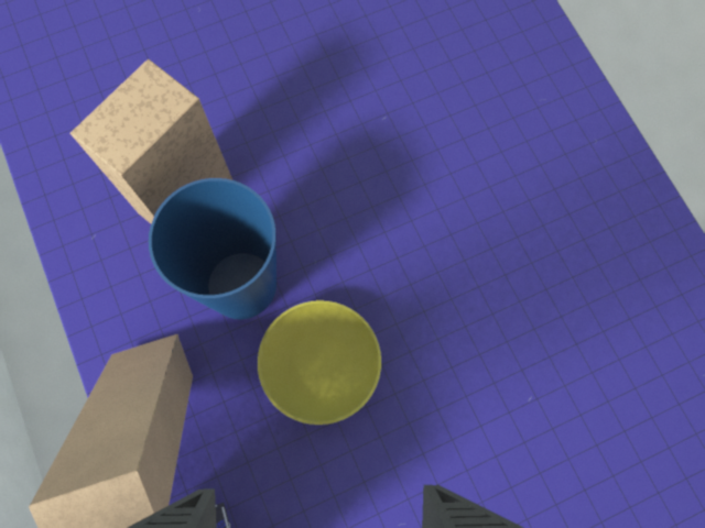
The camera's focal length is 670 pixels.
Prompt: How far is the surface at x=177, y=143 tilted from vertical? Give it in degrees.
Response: 0°.

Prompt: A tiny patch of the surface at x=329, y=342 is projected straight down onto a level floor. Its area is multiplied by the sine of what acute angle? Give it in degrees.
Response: 90°.

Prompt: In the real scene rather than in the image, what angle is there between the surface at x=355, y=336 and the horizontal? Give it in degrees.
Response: 42°.

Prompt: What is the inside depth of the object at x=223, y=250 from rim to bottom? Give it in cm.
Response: 13.1 centimetres.

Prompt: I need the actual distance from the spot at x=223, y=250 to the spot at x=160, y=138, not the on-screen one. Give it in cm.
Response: 14.1 centimetres.

